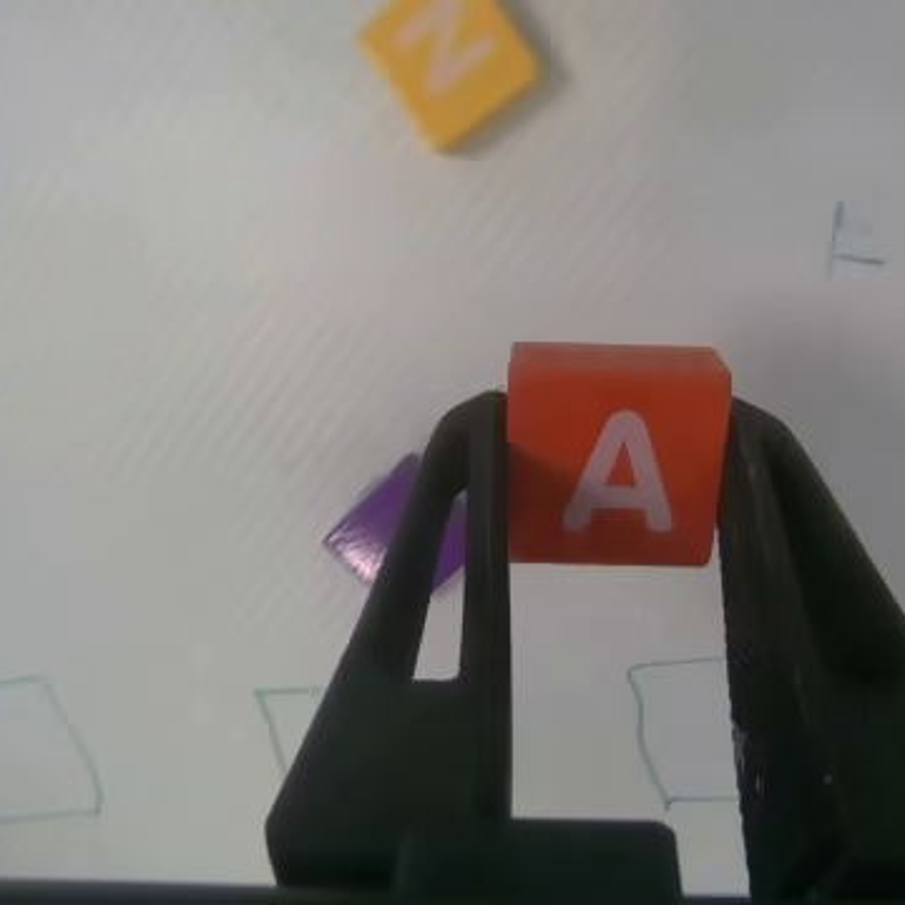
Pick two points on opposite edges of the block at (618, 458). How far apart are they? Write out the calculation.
Actual size: about 3.2 cm
Edges: (616, 565), (621, 346)
Size in the image = sqrt((621 - 616)^2 + (565 - 346)^2) = 219 px
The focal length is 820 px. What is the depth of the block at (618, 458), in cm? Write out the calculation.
Depth = focal length * actual size / size in the image = 820 * 3.2 / 219 = 12.0 cm
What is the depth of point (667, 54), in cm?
18.8
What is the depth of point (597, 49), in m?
0.188
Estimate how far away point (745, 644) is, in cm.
9.7
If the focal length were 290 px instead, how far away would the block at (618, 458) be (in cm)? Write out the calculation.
Depth = focal length * actual size / size in the image = 290 * 3.2 / 219 = 4.2 cm
